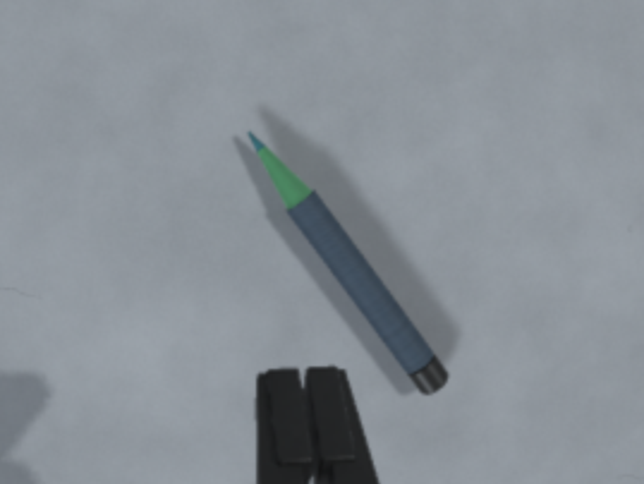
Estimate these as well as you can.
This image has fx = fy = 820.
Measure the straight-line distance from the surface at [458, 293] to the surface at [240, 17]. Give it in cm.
11.0 cm.
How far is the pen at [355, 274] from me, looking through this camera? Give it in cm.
24.5 cm.
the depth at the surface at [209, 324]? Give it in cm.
25.5 cm.
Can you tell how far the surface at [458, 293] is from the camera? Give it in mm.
260 mm.
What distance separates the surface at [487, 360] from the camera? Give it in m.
0.264 m.
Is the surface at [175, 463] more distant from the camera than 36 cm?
No.
